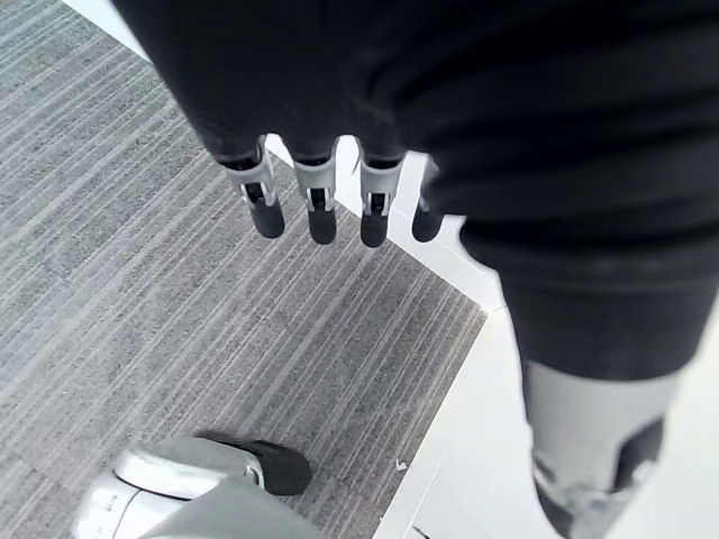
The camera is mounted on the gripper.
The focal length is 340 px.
Operator: How far from the camera would you say the spot at pixel x=552, y=271 is in inches?
Robot: 2.7
Operator: Estimate depth: the spot at pixel x=56, y=172. (in inches)
Robot: 23.2
Operator: What is the distance between the camera and the spot at pixel x=56, y=482 in inches?
Robot: 19.0
Operator: If I'm looking through this camera, how far away is the spot at pixel x=143, y=396 in inches?
Robot: 21.1
Operator: How much is the distance from the spot at pixel x=143, y=396 to the spot at pixel x=552, y=271 in inches?
Robot: 25.3
Operator: How far does the spot at pixel x=56, y=172 sit from the spot at pixel x=255, y=289 in inches?
Robot: 15.3
